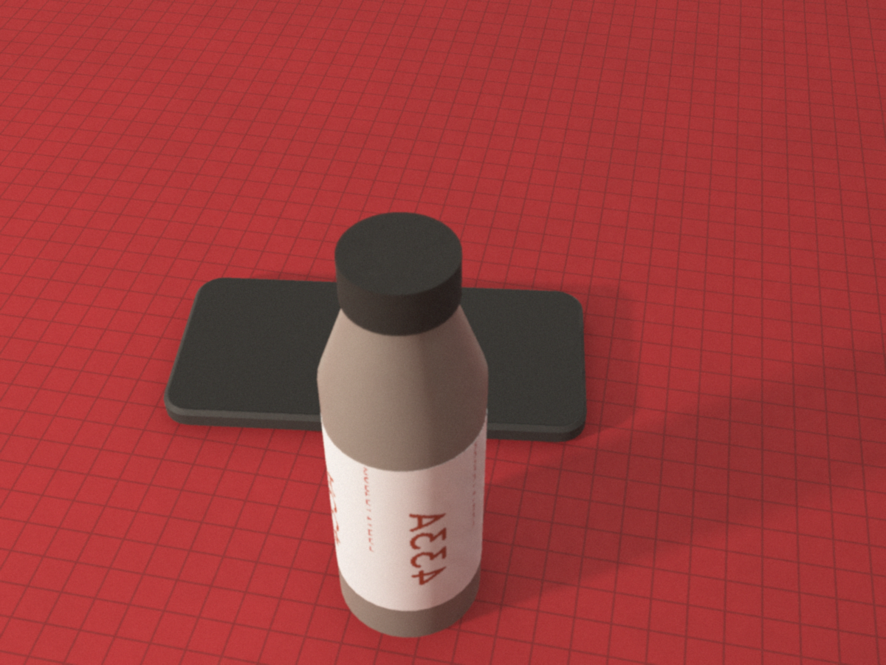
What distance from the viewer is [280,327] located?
0.428 meters

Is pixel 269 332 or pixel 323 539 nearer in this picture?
pixel 323 539

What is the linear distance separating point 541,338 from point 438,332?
0.520 ft

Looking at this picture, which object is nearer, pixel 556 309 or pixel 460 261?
pixel 460 261

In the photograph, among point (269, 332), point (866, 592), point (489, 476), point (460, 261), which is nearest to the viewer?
point (460, 261)

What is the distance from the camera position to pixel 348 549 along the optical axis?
0.324m

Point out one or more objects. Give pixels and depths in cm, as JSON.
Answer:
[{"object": "bottle", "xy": [404, 426], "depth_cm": 27.7}]

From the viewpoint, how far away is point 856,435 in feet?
1.314

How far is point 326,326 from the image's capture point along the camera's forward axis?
0.428m

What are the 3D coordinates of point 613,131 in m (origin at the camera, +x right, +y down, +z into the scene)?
(0.080, -0.095, 0.534)

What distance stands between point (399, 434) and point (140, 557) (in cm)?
13.1

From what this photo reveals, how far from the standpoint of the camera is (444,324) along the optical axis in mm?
271

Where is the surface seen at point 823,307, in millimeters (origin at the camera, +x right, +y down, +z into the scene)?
(150, -10, 448)

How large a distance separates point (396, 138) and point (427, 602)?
0.859 ft

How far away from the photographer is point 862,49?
1.926 feet

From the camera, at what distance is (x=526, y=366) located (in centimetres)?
41.3

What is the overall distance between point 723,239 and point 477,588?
0.203 m

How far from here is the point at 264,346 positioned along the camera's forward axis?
1.380ft
